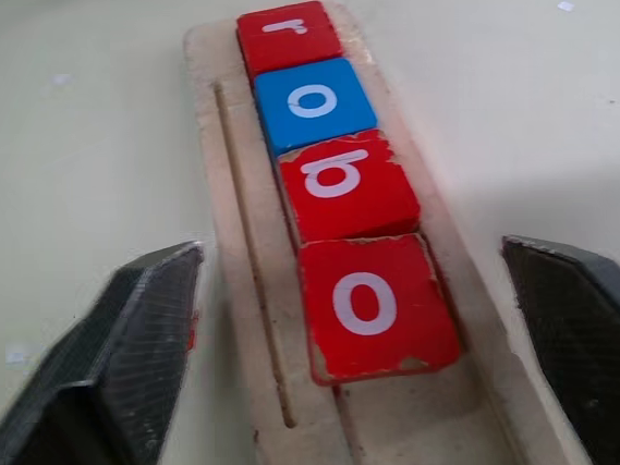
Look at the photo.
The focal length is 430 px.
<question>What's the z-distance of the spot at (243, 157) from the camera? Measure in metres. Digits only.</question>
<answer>0.123</answer>
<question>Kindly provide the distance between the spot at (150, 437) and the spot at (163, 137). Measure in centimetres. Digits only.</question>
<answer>9.3</answer>
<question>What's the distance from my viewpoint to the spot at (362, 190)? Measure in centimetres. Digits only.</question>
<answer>10.9</answer>
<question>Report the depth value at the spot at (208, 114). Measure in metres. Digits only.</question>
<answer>0.133</answer>
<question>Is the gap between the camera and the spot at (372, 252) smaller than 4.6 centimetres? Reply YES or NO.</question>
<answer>NO.</answer>
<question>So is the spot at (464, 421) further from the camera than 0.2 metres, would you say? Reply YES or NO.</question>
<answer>NO.</answer>
